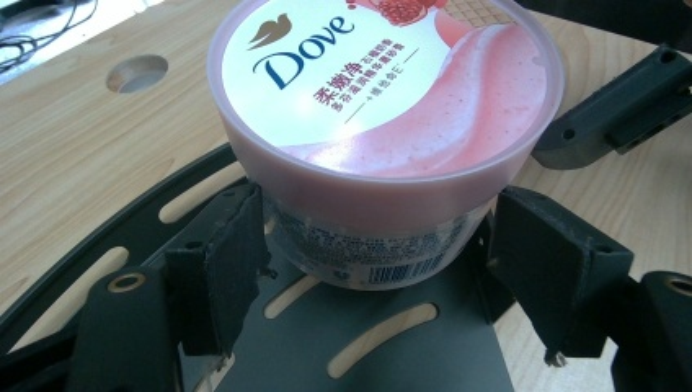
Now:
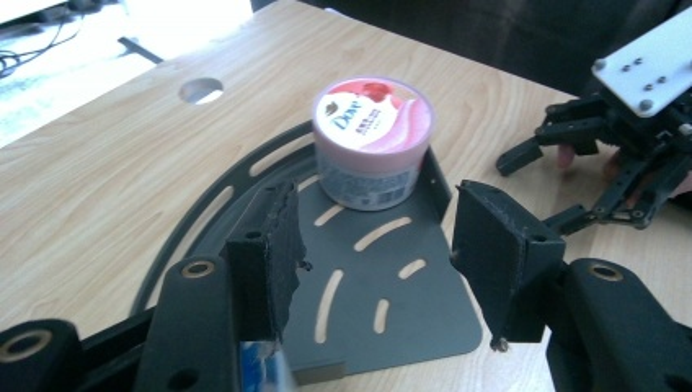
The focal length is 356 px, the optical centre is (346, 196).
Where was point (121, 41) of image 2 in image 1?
hidden
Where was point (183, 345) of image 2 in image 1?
on the gripper
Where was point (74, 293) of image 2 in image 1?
out of view
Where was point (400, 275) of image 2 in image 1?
out of view
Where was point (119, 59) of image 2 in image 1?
hidden
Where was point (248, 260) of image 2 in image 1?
on the gripper
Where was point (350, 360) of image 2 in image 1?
out of view
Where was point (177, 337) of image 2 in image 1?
on the gripper
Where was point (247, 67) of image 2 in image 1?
[207, 38]
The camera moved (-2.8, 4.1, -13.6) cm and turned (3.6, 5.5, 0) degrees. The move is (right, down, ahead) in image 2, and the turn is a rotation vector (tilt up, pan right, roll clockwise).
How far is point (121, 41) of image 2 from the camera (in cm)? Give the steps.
Same point in image 1: hidden, so can't triangulate
Estimated depth ≈ 162.0 cm
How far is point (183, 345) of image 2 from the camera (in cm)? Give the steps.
Same point in image 1: it moves with the camera, so can't triangulate
Estimated depth ≈ 5.2 cm
